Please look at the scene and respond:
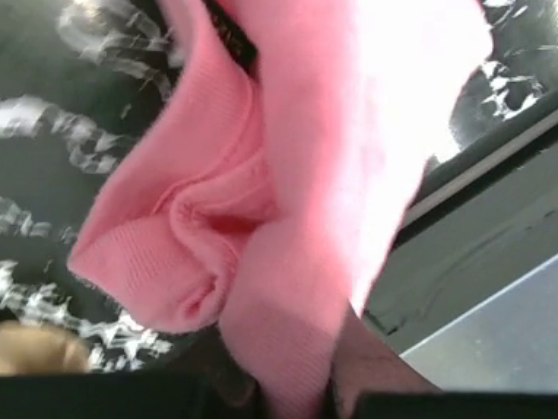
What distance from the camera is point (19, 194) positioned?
260 millimetres

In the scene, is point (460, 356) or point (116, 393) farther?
point (460, 356)

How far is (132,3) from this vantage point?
0.716ft

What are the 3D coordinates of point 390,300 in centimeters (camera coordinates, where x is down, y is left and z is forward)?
(6.4, -7.9, 40.2)

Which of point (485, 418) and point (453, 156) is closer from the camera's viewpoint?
point (485, 418)

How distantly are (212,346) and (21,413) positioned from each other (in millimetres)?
60

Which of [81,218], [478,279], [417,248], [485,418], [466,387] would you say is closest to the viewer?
[485,418]

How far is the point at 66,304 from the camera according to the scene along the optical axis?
314 millimetres

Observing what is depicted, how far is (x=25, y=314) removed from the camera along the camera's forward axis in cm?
30.9

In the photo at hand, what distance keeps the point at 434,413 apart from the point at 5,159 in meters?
0.243

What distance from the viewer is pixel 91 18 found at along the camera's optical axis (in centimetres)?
21.7

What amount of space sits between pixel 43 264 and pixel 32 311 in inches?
1.37

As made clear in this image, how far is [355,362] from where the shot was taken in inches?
3.29

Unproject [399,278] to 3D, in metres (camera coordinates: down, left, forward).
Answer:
(0.047, -0.083, 0.388)

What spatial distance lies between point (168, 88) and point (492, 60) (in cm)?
16.6

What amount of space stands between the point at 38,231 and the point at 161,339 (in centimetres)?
11.5

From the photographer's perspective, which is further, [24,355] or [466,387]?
[24,355]

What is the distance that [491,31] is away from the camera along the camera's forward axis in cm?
27.6

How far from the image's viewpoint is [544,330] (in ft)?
1.699

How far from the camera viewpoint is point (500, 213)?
37.5 cm

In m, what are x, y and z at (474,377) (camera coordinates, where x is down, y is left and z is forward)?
(0.161, -0.187, 0.536)

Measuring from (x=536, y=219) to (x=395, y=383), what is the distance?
358mm

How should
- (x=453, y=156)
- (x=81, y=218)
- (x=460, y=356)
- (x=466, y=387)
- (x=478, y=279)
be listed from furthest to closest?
(x=460, y=356), (x=478, y=279), (x=453, y=156), (x=81, y=218), (x=466, y=387)
